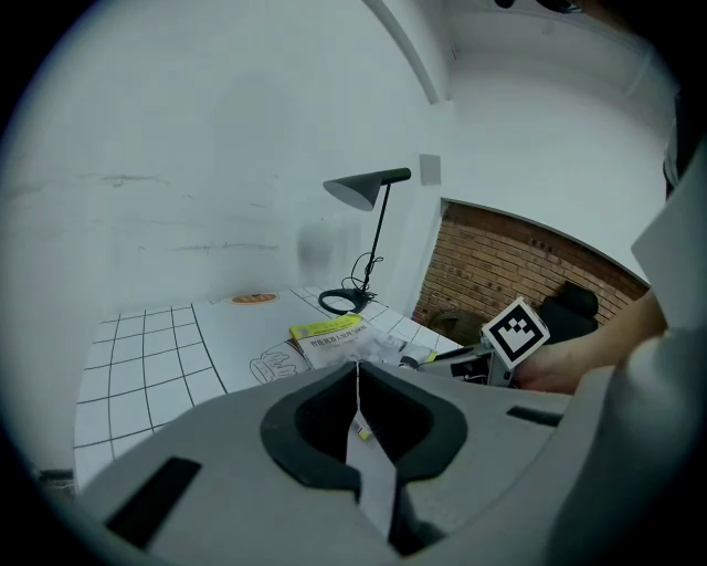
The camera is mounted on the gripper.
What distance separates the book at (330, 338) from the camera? 35.1 centimetres
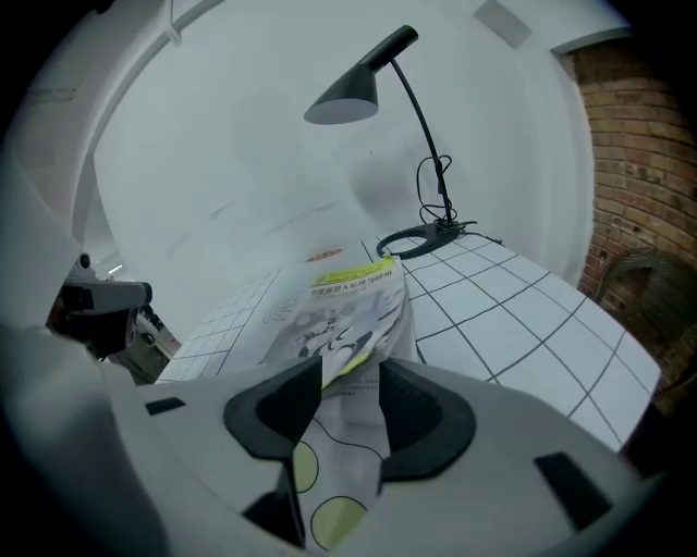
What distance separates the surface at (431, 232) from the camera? 36.7 centimetres
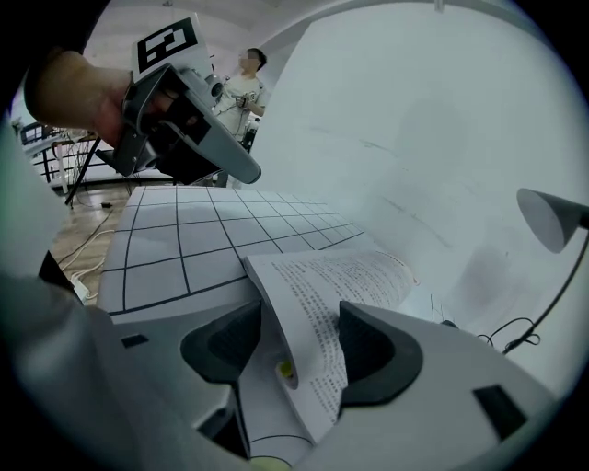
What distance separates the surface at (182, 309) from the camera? 9.9 centimetres
